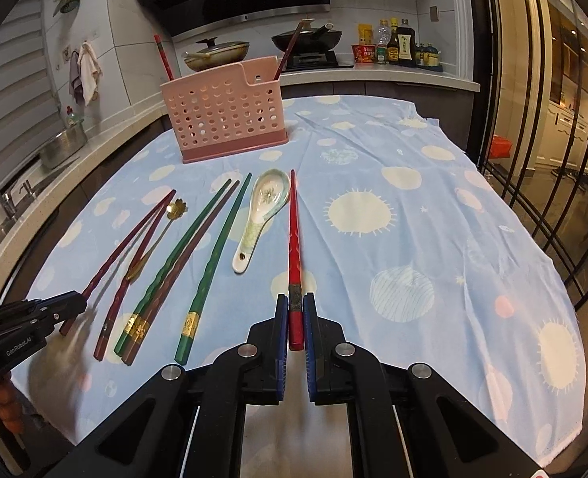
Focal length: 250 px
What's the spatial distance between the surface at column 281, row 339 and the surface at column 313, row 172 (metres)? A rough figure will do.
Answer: around 0.24 m
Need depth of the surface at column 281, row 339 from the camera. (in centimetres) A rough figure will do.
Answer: around 9 cm
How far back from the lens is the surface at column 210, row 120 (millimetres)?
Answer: around 333 mm
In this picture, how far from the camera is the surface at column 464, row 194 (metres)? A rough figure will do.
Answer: around 0.23 m
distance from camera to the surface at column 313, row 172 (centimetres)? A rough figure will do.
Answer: around 29 cm
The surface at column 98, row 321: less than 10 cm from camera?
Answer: no
